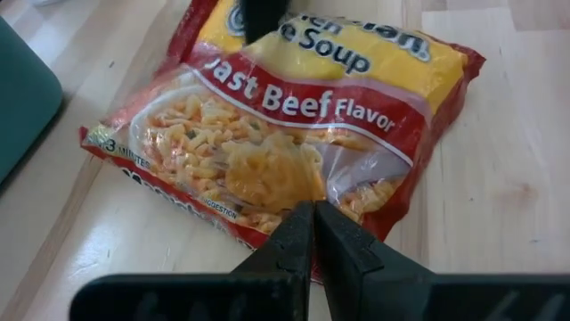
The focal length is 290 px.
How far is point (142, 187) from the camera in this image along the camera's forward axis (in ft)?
0.45

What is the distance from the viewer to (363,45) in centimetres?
11.7

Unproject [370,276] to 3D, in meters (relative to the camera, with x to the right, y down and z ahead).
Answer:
(0.016, 0.022, 0.056)

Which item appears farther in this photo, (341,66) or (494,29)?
(494,29)

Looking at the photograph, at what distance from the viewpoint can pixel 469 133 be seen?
0.12 meters

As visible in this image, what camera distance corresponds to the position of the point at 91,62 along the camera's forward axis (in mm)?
191

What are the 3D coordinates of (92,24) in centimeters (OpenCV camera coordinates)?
(-14.7, -10.4, 21.4)

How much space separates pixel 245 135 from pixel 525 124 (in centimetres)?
11.0

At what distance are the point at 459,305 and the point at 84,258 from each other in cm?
14.3

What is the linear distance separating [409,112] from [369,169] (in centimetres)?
2.6

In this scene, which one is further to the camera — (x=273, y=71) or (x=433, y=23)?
(x=433, y=23)

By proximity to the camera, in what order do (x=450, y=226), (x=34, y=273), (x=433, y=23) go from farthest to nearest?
(x=433, y=23) → (x=34, y=273) → (x=450, y=226)

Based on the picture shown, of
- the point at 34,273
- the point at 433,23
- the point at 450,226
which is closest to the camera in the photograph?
the point at 450,226

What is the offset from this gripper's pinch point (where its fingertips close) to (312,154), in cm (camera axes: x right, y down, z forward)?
(-0.1, -2.2, 0.0)

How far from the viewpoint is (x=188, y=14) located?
14.8 cm

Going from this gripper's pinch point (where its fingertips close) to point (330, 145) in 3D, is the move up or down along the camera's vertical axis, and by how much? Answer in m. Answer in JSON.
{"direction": "up", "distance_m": 0.026}

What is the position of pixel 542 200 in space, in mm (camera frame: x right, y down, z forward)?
(88, 13, 99)

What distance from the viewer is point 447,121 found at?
11.6 cm

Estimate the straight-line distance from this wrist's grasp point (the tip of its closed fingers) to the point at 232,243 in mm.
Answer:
35

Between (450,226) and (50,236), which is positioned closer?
(450,226)

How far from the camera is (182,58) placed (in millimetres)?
141

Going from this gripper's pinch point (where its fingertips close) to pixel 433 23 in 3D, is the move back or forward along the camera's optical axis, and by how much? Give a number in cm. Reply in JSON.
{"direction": "forward", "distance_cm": 3.7}

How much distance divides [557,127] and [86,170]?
0.691ft

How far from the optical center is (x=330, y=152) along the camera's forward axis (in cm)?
10.8

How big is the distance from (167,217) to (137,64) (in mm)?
110

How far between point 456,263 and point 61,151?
0.641 ft

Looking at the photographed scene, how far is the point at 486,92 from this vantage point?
0.12 metres
